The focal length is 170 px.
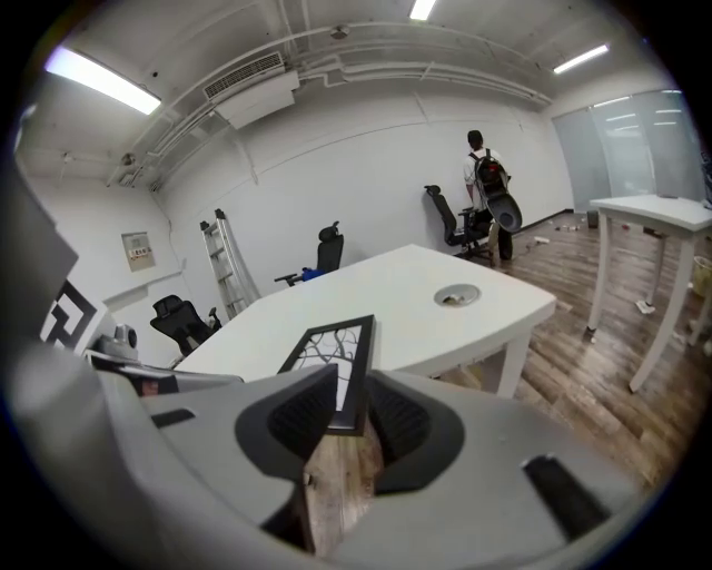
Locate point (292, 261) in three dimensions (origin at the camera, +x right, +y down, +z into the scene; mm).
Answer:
(-861, -300, 2228)

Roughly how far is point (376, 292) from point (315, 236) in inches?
79.17

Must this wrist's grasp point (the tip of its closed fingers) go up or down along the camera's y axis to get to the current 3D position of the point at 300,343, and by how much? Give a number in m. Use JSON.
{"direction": "down", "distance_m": 0.035}

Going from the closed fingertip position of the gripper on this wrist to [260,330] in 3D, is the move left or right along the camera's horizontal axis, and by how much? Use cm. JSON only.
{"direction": "left", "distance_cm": 22.8}

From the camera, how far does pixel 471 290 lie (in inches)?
8.63

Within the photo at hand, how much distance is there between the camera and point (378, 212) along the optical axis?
215.1 cm

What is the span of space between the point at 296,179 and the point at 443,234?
222.1 centimetres

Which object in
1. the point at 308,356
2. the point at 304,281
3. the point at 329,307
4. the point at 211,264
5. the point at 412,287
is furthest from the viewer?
the point at 211,264

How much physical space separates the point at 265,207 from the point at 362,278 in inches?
86.53

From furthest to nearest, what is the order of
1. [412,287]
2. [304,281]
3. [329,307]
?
[304,281] → [329,307] → [412,287]

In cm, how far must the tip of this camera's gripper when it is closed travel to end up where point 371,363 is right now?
6.8

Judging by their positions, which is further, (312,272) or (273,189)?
(273,189)

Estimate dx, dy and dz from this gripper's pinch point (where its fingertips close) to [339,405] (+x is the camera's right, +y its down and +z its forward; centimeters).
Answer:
(-0.5, 4.9, 1.4)

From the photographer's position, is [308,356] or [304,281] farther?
[304,281]

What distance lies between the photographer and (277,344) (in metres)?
0.283

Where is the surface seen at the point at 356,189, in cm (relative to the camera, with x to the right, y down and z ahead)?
(2.9, -123.1, 205.4)

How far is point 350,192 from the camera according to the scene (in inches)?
80.96

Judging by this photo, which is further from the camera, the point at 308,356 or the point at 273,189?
the point at 273,189

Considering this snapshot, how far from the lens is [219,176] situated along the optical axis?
1792 millimetres

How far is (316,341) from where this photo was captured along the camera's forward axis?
0.749 ft

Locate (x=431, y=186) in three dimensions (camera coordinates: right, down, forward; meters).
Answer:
(1.037, -1.302, 1.970)

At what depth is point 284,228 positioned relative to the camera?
82.86 inches

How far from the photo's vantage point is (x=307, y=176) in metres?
1.954

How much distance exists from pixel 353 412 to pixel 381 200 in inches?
93.08

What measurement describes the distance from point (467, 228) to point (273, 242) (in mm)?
2568

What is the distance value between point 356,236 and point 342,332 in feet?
6.903

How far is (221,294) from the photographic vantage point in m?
1.959
